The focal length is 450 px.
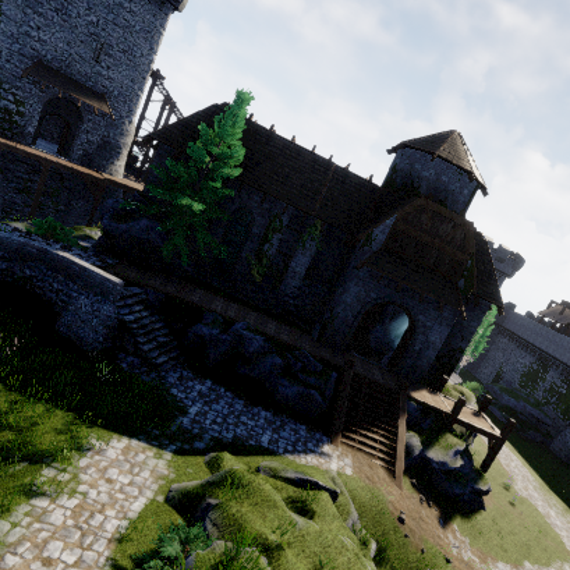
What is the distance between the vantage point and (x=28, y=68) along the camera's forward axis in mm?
33310

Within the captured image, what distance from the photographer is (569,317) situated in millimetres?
48813

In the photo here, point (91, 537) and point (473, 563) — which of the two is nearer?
point (91, 537)

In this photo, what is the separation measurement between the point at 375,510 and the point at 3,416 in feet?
39.1

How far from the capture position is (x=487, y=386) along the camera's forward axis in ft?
155

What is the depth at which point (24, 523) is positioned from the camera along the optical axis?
8767mm

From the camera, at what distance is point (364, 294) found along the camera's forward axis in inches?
915

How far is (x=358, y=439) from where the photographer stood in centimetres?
1836

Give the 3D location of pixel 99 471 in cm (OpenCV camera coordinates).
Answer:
(-449, 462, 1108)

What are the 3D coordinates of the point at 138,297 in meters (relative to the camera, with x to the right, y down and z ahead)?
(-6.01, 0.62, 19.40)

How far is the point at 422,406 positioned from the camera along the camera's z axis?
2309 centimetres

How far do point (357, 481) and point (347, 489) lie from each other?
2.74 feet

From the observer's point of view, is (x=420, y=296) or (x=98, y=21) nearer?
(x=420, y=296)

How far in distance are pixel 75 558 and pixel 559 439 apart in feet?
143

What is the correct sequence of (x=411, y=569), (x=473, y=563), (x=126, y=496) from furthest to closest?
(x=473, y=563) → (x=411, y=569) → (x=126, y=496)

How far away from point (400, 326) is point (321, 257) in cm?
995

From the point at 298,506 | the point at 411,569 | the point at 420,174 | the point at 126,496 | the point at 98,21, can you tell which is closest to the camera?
the point at 126,496

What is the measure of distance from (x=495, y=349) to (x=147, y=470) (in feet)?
193

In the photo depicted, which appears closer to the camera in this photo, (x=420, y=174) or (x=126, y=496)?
(x=126, y=496)

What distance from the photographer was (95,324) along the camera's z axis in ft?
56.3

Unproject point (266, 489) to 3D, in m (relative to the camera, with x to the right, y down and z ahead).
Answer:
(-0.45, 5.44, 11.44)

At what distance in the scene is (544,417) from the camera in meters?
40.8

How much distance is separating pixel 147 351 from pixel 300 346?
7.15 m
